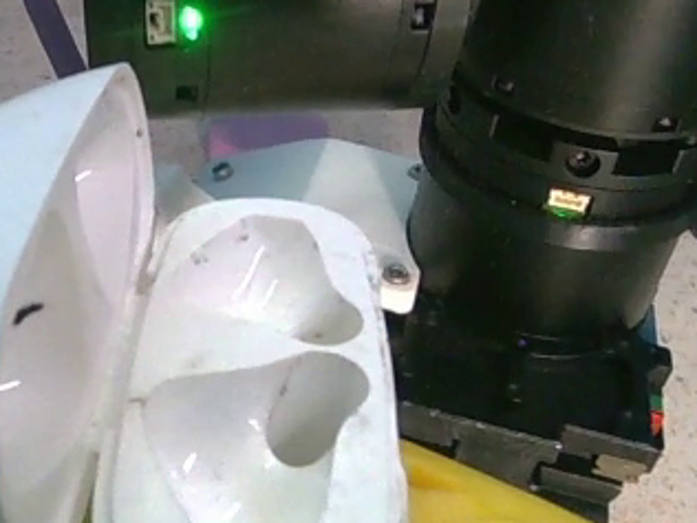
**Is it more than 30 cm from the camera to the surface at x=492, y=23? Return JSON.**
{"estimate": false}

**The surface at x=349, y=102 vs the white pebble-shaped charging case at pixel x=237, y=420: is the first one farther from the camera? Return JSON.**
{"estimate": true}

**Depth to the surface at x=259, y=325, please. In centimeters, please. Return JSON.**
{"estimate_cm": 6.9}

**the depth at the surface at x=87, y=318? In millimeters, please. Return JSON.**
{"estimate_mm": 66}

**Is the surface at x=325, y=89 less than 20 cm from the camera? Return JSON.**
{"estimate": true}

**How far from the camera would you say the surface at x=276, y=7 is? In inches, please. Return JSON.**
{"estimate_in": 4.8}

